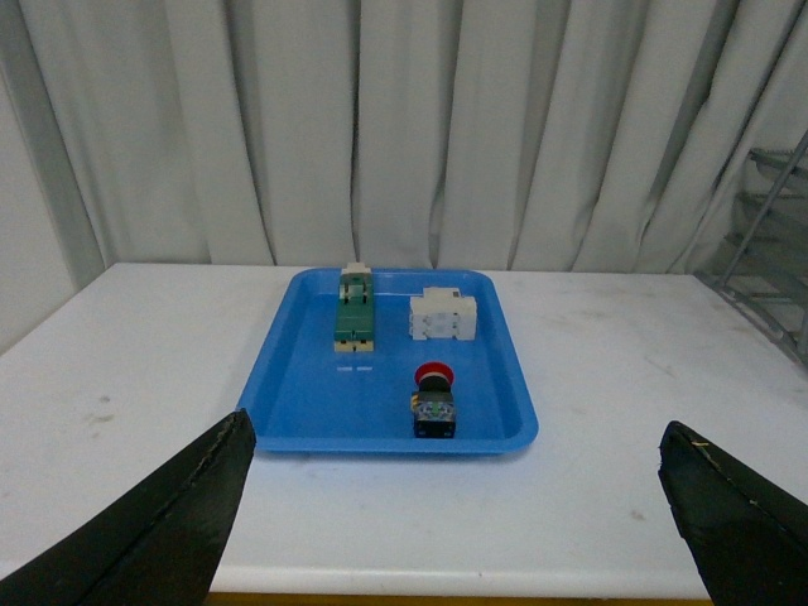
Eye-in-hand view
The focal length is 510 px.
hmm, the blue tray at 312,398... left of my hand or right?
Left.
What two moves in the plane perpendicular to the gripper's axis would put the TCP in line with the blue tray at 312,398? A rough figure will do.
Left: 10 cm, down: 26 cm.
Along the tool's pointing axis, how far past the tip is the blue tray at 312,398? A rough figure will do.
31 cm.
